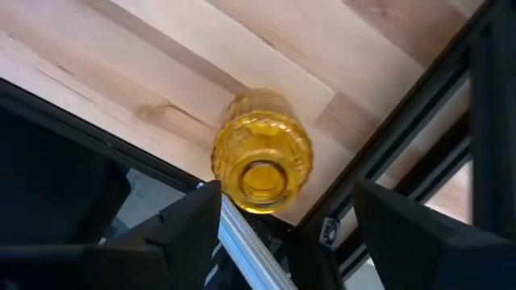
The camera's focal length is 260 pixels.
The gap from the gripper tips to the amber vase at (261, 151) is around 0.026 m.
